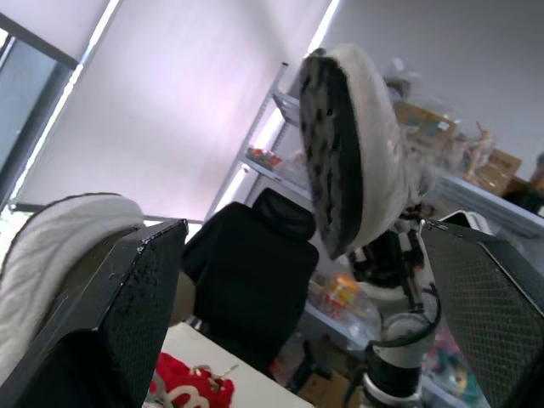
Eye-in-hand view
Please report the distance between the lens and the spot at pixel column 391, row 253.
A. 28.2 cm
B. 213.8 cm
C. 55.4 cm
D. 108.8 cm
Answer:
A. 28.2 cm
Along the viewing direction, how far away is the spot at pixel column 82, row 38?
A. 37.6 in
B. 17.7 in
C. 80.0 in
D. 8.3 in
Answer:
A. 37.6 in
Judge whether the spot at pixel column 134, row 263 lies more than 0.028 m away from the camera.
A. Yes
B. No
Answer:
A. Yes
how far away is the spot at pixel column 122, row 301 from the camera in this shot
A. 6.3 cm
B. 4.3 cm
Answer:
A. 6.3 cm
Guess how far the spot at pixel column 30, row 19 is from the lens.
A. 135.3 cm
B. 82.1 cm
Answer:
B. 82.1 cm
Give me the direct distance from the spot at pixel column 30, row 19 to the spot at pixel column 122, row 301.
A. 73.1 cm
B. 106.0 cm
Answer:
B. 106.0 cm
